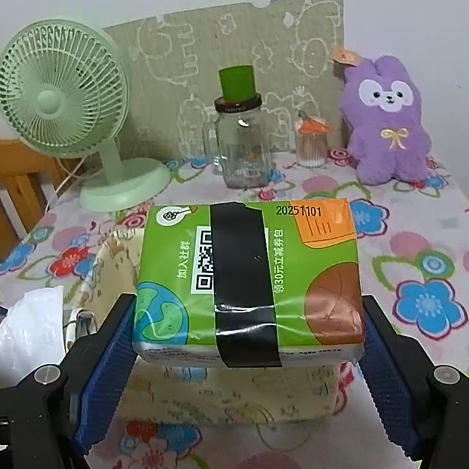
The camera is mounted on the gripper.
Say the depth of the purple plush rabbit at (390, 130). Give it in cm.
51.4 cm
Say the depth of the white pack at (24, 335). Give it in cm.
11.3 cm
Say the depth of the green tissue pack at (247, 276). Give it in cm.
10.9 cm
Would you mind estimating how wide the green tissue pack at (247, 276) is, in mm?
68 mm
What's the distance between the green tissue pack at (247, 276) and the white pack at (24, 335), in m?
0.088 m
